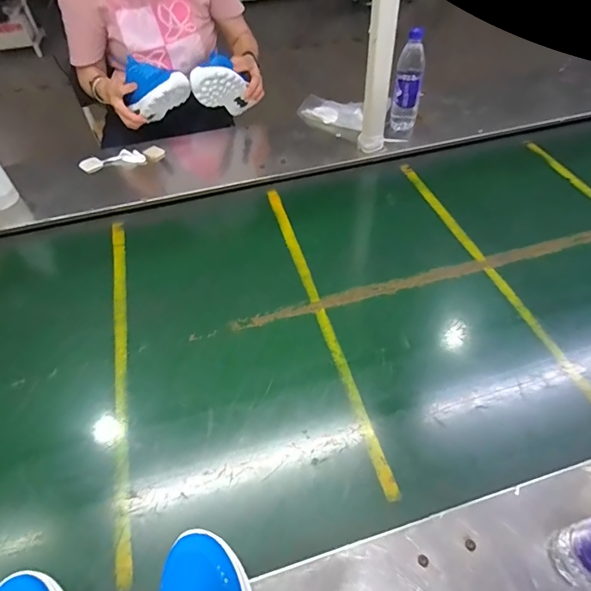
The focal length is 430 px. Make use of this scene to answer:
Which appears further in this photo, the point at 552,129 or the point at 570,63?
the point at 570,63

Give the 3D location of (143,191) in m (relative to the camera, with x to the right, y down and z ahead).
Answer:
(-0.393, -0.269, 1.103)

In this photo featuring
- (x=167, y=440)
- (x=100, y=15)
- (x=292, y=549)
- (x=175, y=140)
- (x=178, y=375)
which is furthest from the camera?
(x=175, y=140)

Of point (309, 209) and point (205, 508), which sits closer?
point (205, 508)

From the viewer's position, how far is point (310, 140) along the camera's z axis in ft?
3.636

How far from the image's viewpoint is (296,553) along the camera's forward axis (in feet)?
1.681

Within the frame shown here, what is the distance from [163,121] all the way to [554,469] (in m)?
1.120

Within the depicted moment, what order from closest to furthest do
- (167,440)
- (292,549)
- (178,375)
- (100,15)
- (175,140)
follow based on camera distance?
(292,549) < (167,440) < (178,375) < (100,15) < (175,140)

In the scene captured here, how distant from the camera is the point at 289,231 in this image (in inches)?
34.97

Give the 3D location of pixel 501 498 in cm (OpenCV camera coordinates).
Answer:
(25.9, 25.5, 53.8)

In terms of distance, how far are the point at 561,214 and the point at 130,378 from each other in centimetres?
98.8

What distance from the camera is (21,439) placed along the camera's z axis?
63.4 cm

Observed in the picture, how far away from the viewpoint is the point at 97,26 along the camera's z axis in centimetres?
107.3

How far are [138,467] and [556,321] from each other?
2.389 ft

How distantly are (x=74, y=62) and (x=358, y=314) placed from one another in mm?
1018

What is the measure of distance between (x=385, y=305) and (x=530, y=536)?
38.8 centimetres

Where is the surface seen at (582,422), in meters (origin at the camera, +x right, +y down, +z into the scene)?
(0.417, 0.184, 0.620)

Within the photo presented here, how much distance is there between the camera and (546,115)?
110.9 centimetres

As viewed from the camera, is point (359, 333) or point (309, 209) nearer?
point (359, 333)

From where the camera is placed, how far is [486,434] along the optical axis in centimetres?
62.3

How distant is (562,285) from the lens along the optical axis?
2.597ft

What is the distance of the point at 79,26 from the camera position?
1.066 m

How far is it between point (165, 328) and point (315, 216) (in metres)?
0.513
